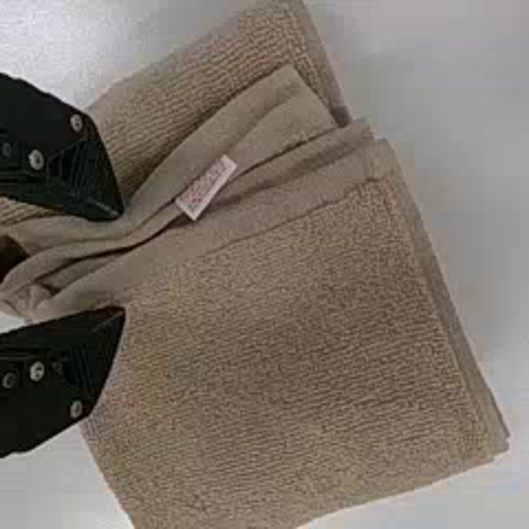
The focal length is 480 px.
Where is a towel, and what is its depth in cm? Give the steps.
Pixel: (289, 351)
Endpoints: (109, 88), (360, 501)
Size in pixels = √((360 − 109)² + (501 − 88)²) = 483 px
True size ≈ 21.6 cm
Depth = focal length × true size / size in pixels = 480 × 21.6 / 483 = 21.5 cm
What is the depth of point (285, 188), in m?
0.197
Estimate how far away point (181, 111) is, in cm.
20.1
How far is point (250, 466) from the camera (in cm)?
22.1
